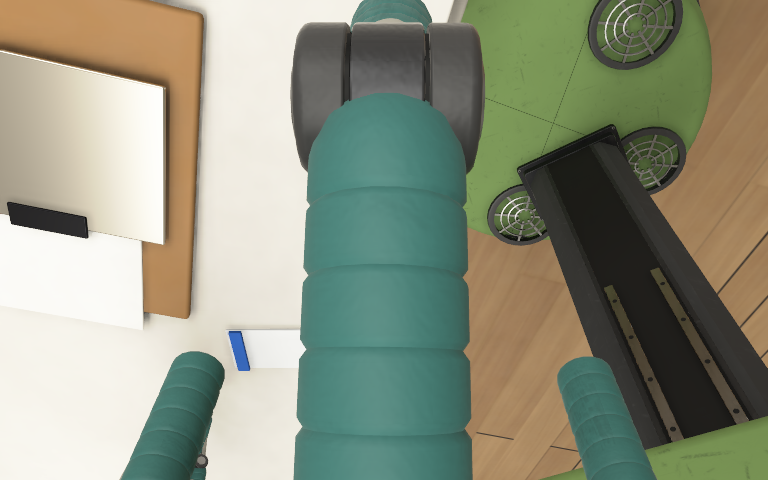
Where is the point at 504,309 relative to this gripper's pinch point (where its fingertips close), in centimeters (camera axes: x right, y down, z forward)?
(32.3, 17.7, 139.2)

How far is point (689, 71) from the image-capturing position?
89.6 centimetres

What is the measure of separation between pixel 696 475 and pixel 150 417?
0.32m

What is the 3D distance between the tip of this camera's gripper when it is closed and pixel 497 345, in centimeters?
153.6

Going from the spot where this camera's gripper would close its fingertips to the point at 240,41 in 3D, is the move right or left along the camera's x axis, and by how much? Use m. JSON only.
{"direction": "left", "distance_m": 0.098}

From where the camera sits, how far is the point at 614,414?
13.0 centimetres

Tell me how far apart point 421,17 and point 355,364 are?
0.196 ft

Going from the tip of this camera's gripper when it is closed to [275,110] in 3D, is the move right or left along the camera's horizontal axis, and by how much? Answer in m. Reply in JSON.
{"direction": "left", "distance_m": 0.080}

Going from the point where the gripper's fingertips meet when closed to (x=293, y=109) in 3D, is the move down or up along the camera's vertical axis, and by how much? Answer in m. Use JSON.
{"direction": "up", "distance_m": 0.021}

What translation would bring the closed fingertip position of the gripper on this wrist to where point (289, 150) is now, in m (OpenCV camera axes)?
(-0.073, -0.078, 0.298)

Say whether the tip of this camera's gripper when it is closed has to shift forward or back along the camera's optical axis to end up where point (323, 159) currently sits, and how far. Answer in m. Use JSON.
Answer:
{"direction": "back", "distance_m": 0.087}

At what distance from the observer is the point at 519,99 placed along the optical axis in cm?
92.6

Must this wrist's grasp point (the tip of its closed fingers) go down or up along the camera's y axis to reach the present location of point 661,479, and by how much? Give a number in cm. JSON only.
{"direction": "down", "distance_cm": 13.3}

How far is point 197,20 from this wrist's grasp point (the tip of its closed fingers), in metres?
0.30

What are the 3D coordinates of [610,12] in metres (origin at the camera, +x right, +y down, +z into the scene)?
(0.336, -0.337, 0.840)

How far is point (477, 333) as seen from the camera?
1.58 m

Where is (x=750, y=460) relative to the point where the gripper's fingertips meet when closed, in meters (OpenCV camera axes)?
(0.207, 0.115, 0.190)

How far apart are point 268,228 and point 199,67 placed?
142mm

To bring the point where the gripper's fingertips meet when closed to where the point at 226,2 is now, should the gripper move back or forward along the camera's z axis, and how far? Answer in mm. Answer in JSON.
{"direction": "forward", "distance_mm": 236}

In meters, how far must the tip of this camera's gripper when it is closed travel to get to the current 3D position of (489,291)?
1.39
